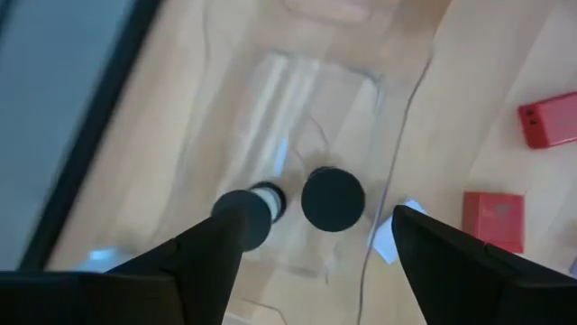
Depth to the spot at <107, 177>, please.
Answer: About 13.2 in
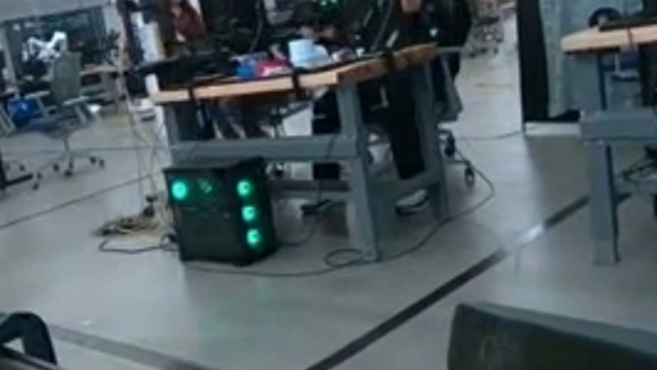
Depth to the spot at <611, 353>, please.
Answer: About 3.4 in
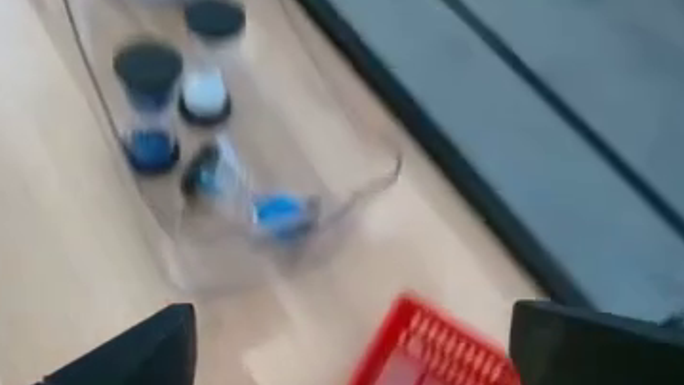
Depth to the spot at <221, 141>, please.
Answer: About 20.5 in
